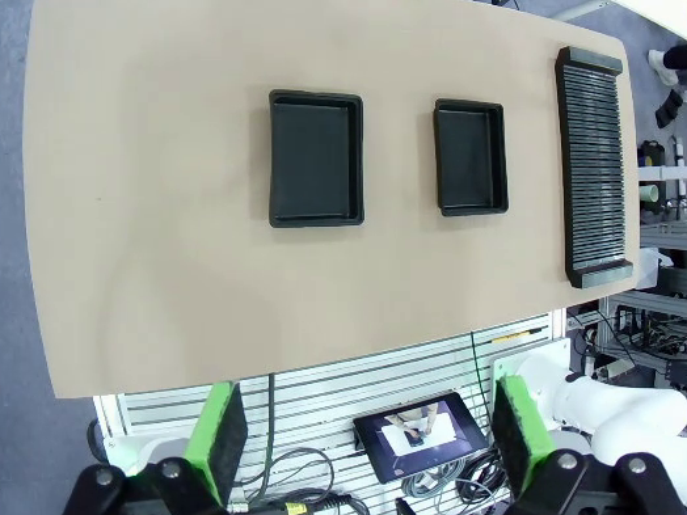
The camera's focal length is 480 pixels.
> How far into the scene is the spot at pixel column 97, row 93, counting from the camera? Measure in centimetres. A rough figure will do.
56 cm
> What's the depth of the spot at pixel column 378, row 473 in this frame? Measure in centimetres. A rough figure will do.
80 cm
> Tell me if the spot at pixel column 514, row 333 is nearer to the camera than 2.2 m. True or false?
true
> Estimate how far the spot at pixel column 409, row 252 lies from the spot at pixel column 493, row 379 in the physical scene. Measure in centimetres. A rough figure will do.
45 cm
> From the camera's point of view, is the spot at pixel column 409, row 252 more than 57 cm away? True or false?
true
